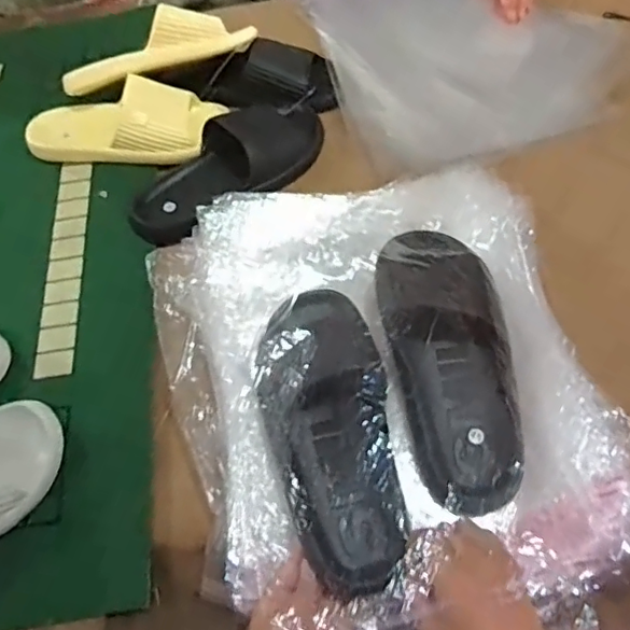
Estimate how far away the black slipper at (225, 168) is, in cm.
73.0
